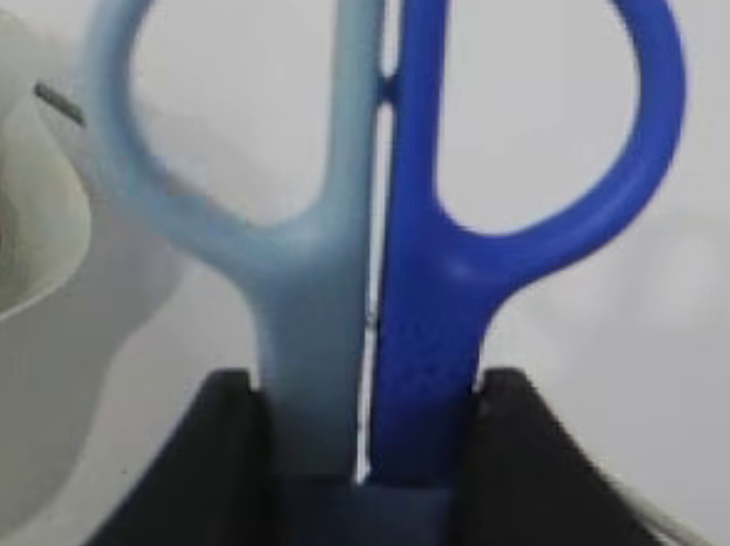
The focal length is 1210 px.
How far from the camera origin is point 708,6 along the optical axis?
0.375 m

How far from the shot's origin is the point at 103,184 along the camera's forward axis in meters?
0.349

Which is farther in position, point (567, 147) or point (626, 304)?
point (567, 147)

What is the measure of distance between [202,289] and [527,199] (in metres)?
0.092

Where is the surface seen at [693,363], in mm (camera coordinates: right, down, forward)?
(80, 22, 302)

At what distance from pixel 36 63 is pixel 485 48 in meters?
0.137

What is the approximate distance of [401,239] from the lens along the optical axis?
0.105 meters

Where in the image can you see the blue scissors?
[391,95]

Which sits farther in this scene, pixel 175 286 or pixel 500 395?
pixel 175 286

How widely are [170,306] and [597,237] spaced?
226mm

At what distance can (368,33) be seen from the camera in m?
0.103

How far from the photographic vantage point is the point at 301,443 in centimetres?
11.1

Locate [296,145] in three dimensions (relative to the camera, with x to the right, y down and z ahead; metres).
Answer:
(-0.020, -0.037, 0.353)

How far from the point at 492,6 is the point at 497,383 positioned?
284 millimetres

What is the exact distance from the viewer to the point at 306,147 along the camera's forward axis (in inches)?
13.86

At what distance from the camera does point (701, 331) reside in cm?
30.7

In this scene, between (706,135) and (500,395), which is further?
(706,135)

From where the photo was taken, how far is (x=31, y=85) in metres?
0.305
